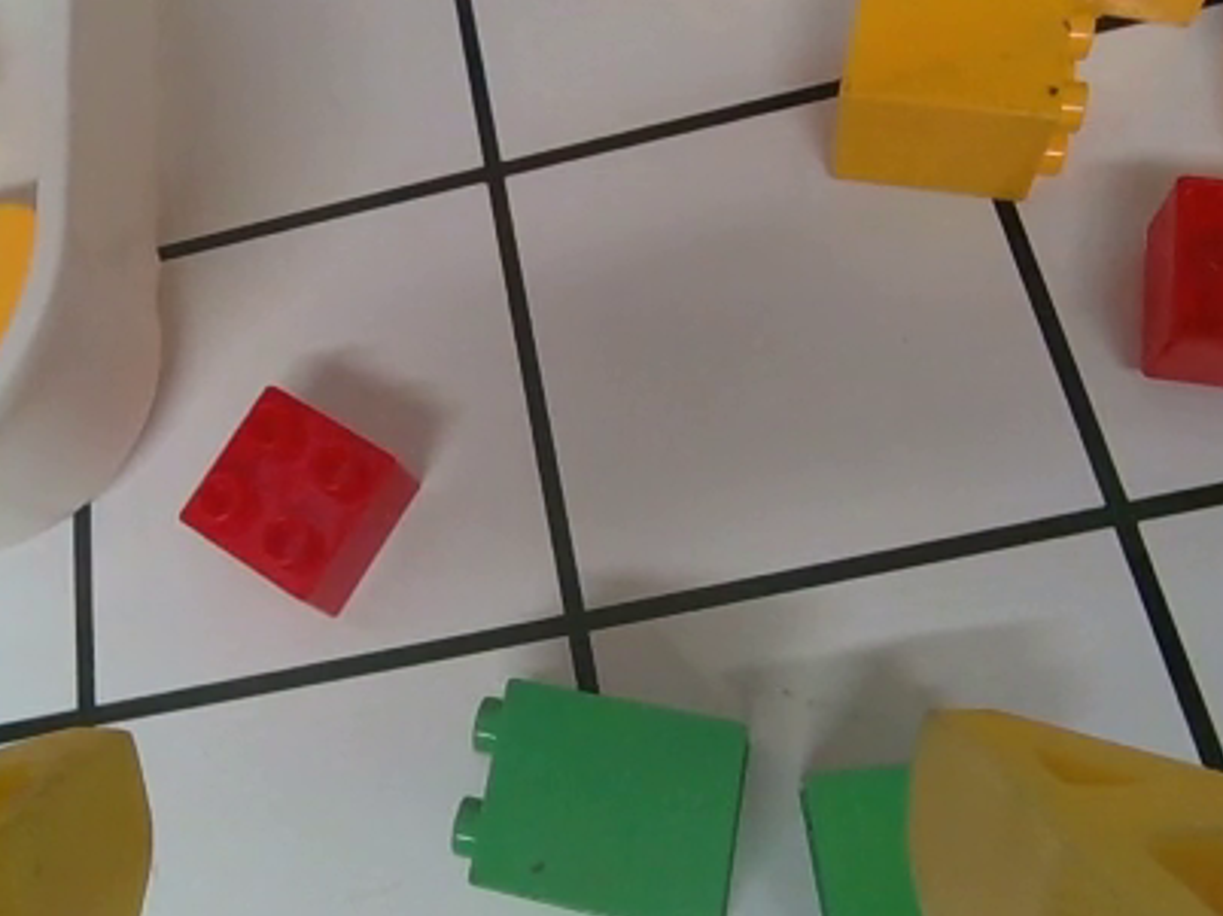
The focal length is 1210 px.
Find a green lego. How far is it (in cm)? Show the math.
Pixel: (606, 811)
Edge pixels: (483, 785), (734, 833)
Size in the image = sqrt((734 - 483)**2 + (833 - 785)**2) = 256 px
Physical size ~ 3.9 cm
Distance = focal length * physical size / size in the image = 1210 * 3.9 / 256 = 18.4 cm
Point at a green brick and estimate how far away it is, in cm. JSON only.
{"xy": [856, 811], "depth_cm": 18.7}
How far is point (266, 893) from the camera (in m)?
0.218
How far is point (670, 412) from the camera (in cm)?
23.7
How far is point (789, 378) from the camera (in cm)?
23.5
